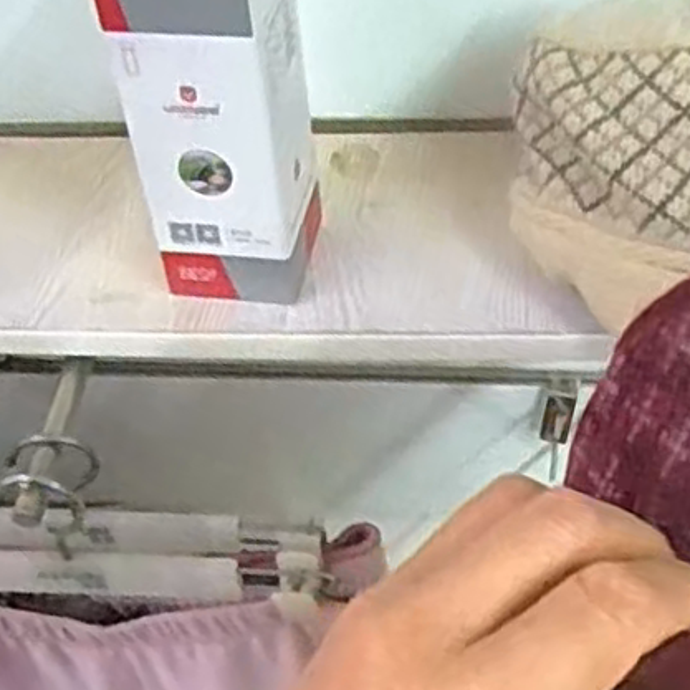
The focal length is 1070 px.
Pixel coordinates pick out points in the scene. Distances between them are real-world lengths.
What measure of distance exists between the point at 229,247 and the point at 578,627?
1.230 ft

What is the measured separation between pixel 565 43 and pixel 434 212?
0.465 feet

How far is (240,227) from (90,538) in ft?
0.73

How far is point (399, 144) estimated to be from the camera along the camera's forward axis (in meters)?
0.70

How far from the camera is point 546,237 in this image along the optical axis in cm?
57.0

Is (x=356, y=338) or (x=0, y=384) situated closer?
(x=356, y=338)

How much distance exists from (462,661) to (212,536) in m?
0.43

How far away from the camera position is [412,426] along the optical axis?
3.254 feet

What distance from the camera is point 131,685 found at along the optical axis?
70.1 centimetres

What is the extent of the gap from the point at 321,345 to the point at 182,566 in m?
0.15

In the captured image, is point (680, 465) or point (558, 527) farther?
point (680, 465)

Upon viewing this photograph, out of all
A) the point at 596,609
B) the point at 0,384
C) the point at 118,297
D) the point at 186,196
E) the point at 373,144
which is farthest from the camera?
the point at 0,384

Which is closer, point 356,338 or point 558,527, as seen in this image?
point 558,527

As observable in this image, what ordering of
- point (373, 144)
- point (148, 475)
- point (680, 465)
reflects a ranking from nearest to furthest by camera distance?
1. point (680, 465)
2. point (373, 144)
3. point (148, 475)

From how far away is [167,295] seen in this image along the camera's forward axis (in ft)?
2.04

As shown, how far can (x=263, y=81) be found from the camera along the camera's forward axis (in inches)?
20.01

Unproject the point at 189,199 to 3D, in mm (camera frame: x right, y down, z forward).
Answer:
(-82, -77, 563)

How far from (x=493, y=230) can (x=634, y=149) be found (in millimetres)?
129

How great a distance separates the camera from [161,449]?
1056 mm

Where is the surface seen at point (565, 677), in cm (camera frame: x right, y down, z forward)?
(5.0, 7.5, 24.4)

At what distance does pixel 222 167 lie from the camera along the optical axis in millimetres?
547

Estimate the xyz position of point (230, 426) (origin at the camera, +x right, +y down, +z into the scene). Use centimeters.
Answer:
(-11.2, 8.0, 105.4)

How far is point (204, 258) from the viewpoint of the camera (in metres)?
0.60
